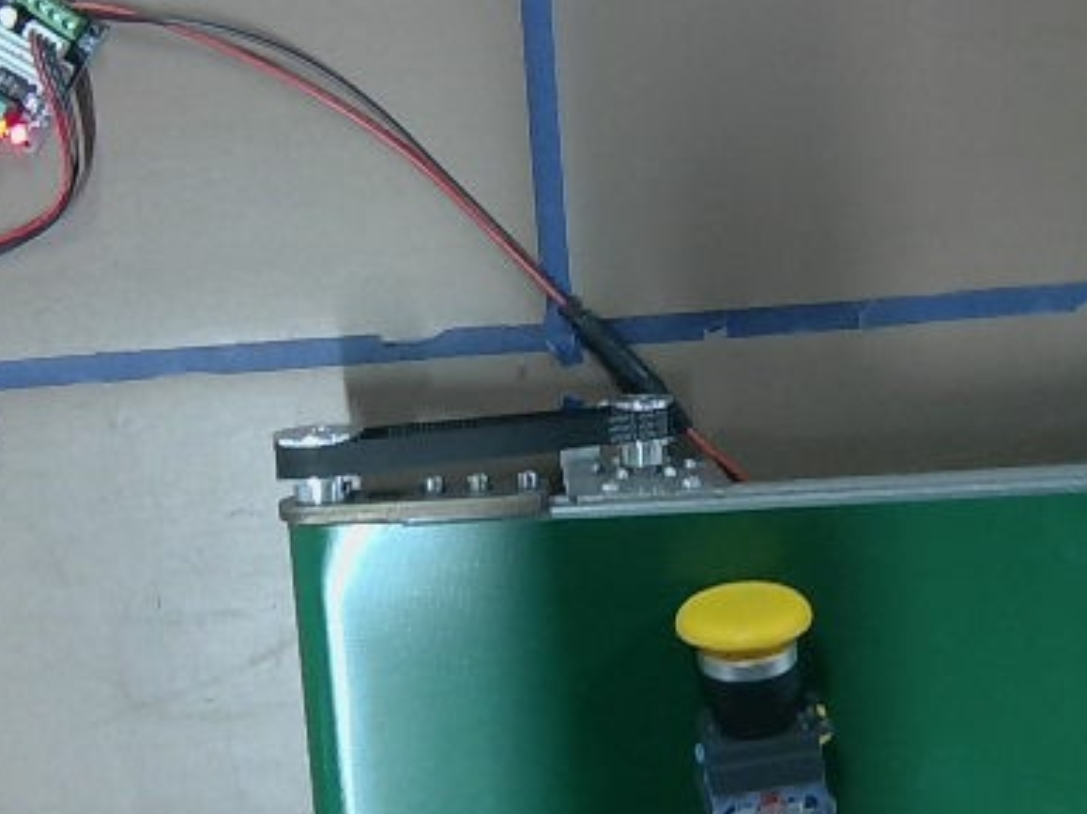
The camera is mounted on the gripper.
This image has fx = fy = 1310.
Q: Need the yellow button @ x=753, y=618's length.
A: My estimate is 0.038 m.
Q: Depth reading at the yellow button @ x=753, y=618?
A: It's about 0.379 m away.
